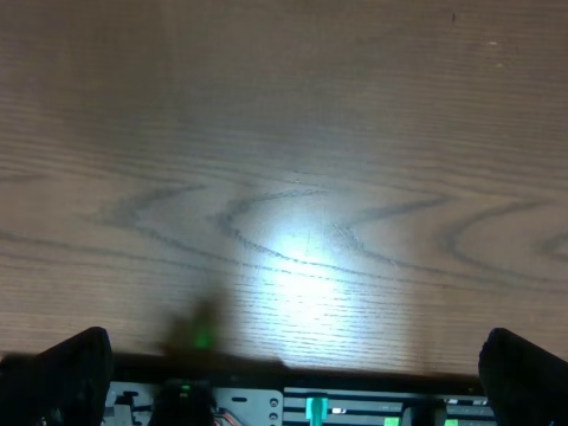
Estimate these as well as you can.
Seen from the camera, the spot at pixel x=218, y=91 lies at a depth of 12 in.
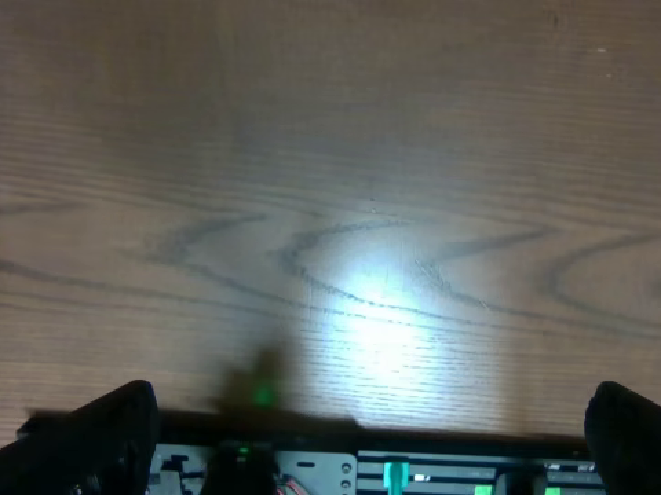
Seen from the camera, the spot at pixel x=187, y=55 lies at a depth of 12 in.
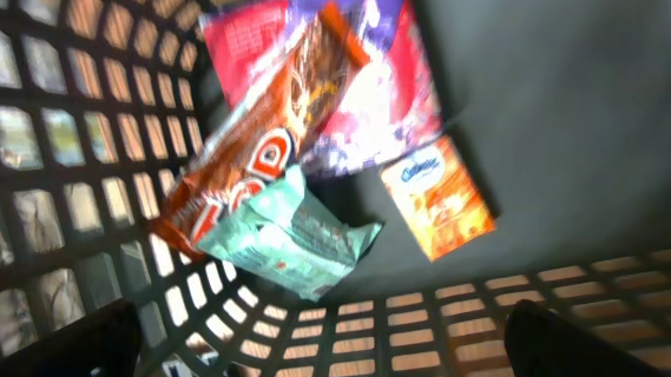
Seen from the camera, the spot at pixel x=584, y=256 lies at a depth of 11 in.
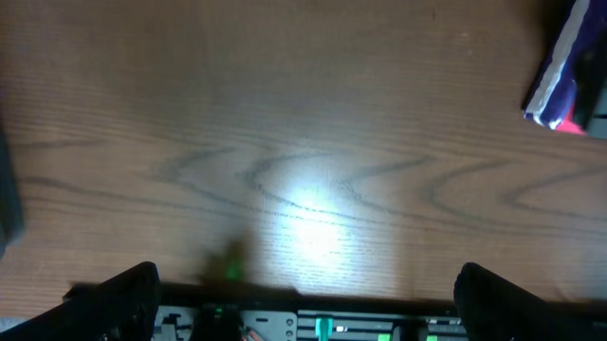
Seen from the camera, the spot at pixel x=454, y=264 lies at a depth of 16 in.
